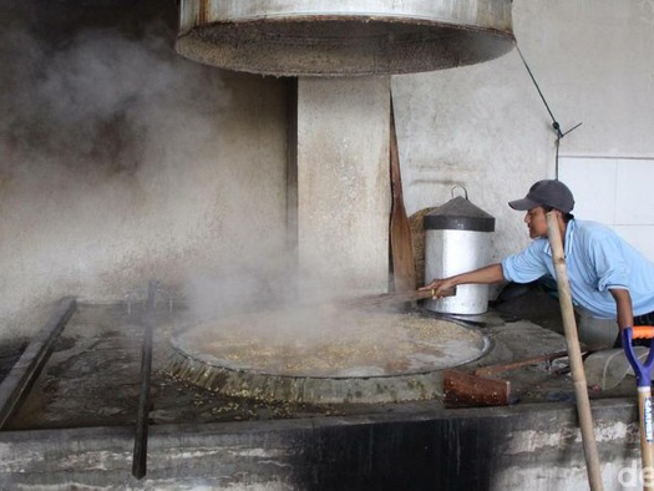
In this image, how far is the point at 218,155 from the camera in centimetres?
477

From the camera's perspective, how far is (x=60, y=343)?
144 inches

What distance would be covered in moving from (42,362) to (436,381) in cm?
182

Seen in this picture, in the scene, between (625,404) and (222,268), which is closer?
(625,404)

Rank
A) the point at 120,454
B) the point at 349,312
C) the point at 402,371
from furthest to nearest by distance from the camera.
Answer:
the point at 349,312
the point at 402,371
the point at 120,454

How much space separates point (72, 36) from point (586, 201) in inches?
147

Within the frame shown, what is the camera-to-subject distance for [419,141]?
485cm

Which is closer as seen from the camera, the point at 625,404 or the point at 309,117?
the point at 625,404

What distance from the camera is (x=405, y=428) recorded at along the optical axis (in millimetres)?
2496

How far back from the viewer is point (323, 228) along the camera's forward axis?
4.23 metres

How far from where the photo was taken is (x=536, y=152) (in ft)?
16.6

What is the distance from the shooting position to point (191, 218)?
15.6ft

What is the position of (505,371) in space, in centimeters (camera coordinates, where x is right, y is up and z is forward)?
(80, -57, 314)

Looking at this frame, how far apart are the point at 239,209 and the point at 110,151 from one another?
93cm

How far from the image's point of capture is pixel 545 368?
3.26 meters

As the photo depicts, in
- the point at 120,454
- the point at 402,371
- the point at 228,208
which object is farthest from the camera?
the point at 228,208

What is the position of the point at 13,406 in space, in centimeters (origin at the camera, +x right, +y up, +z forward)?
(-119, -61, 266)

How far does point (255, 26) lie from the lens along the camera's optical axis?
2.73 metres

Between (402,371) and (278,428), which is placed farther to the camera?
(402,371)

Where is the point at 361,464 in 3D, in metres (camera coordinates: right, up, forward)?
(0.12, -0.78, 2.49)

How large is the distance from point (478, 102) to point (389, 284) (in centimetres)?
148

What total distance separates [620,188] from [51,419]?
4.32 metres

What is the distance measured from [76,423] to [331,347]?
47.2 inches
